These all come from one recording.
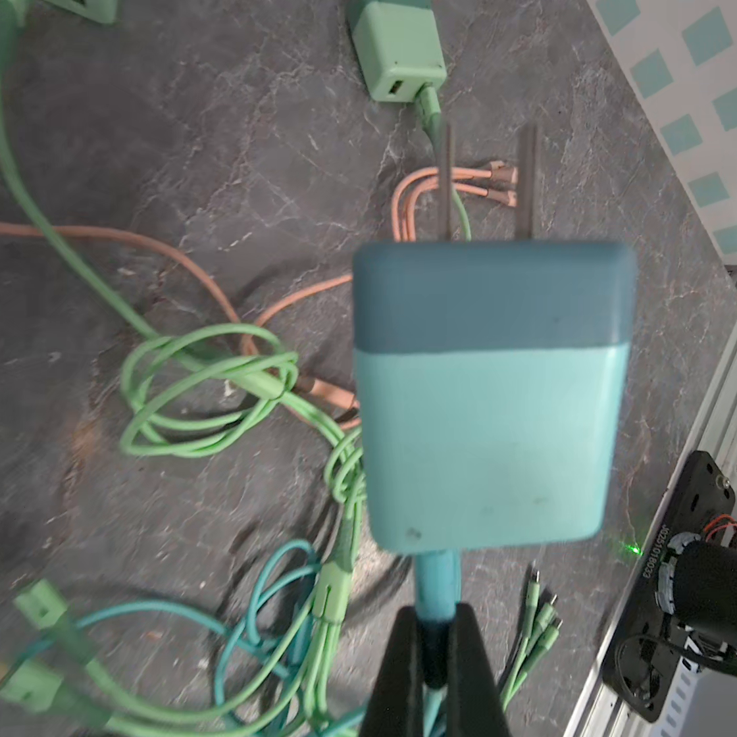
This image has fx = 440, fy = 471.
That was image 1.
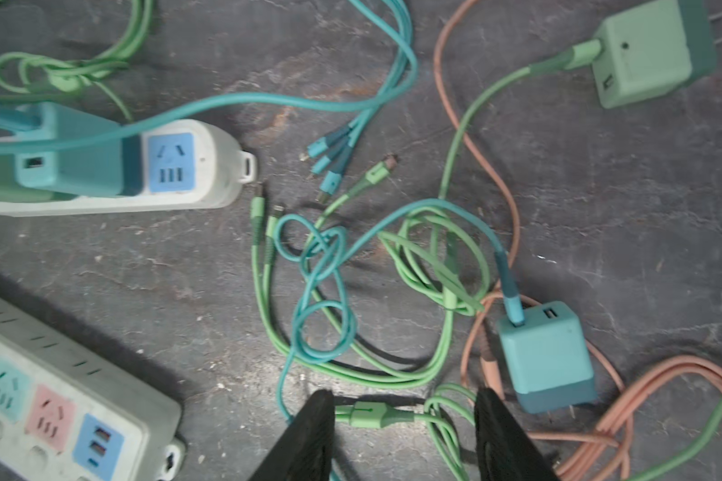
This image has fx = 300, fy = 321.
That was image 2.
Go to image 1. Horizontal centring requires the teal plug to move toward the left.
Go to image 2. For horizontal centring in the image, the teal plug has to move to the left.
